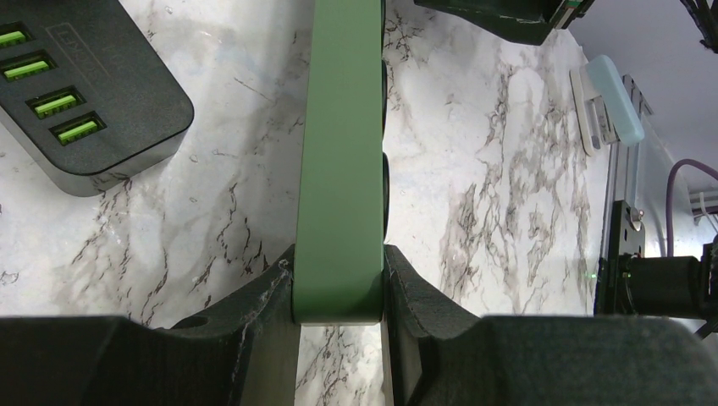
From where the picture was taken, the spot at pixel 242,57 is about 18.4cm away.
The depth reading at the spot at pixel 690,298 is 34.4cm.
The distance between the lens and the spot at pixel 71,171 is 11.1cm.
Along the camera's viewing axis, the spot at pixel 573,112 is 41.0cm out.
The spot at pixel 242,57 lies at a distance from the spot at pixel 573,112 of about 37.6cm.
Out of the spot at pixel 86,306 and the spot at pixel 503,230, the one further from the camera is the spot at pixel 503,230.
